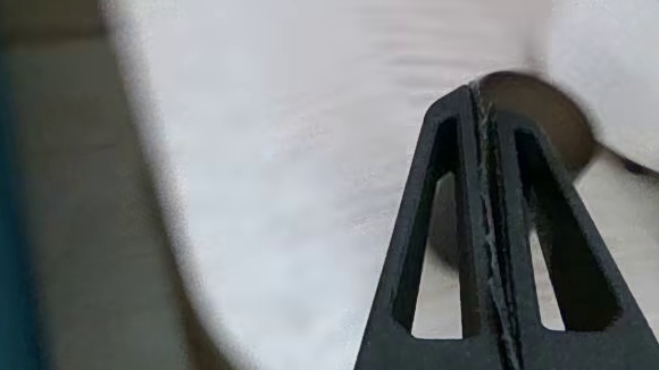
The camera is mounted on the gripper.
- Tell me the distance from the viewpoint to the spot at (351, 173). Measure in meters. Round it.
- The depth is 0.50 meters.
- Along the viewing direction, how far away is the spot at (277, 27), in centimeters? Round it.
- That's 58 centimeters.
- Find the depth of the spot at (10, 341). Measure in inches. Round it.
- Depth: 27 inches.
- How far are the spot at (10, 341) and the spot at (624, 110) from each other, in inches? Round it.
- About 22 inches apart.
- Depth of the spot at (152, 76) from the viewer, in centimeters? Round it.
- The camera is 52 centimeters from the spot at (152, 76).
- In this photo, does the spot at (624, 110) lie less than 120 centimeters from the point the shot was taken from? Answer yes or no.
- Yes
